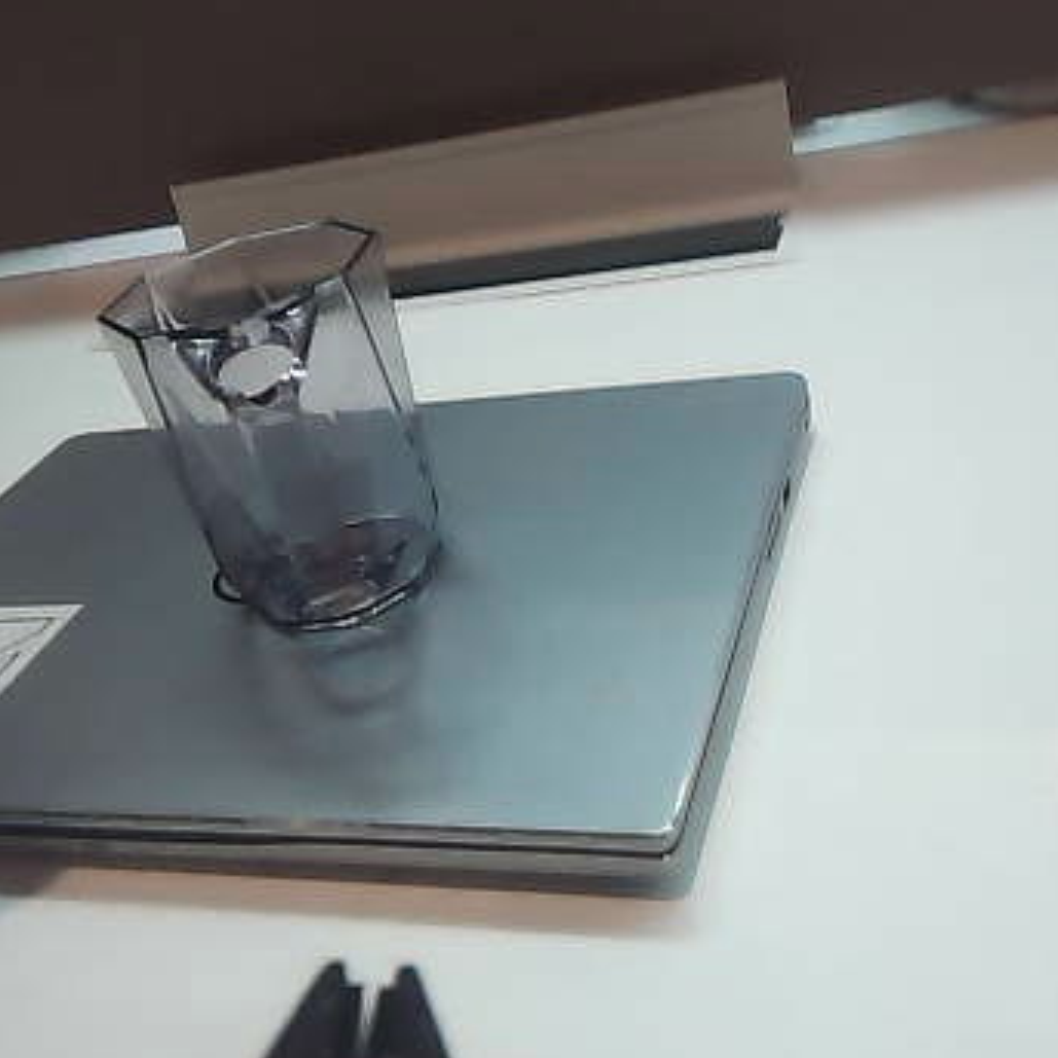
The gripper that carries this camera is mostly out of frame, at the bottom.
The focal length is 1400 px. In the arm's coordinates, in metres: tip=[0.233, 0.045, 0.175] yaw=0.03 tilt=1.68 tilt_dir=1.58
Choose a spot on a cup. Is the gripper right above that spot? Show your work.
Cup: at (279, 433)
Going straight down, the gripper lands: below the picture
Error right in the picture ≈ -0.075 m
Error up in the picture ≈ 0.278 m
Picture right, in the arm's axes = (cos(yaw), sin(yaw)) = (cos(0.03), sin(0.03)) = (1.000, 0.030)
Picture up, in the arm's axes = (-sin(yaw), cos(yaw)) = (-0.030, 1.000)
Move = error right × picture right + error up × picture up = -0.075 × (1.000, 0.030) + 0.278 × (-0.030, 1.000) = (-0.083, 0.276) m
Goal = tip + move = (0.233, 0.045) + (-0.083, 0.276) = (0.150, 0.321) m
Length of the move = √((-0.083)² + 0.276²) = 0.288 m
Lined up (within 0.02 m)? 0.288 ≥ 0.02, so no
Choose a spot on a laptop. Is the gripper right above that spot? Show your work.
Laptop: at (553, 640)
Going straight down, the gripper lands: below the picture
Error right in the picture ≈ -0.014 m
Error up in the picture ≈ 0.259 m
Picture right, in the arm's axes = (cos(yaw), sin(yaw)) = (cos(0.03), sin(0.03)) = (1.000, 0.030)
Picture up, in the arm's axes = (-sin(yaw), cos(yaw)) = (-0.030, 1.000)
Move = error right × picture right + error up × picture up = -0.014 × (1.000, 0.030) + 0.259 × (-0.030, 1.000) = (-0.022, 0.259) m
Goal = tip + move = (0.233, 0.045) + (-0.022, 0.259) = (0.211, 0.304) m
Length of the move = √((-0.022)² + 0.259²) = 0.260 m
Lined up (within 0.02 m)? 0.260 ≥ 0.02, so no
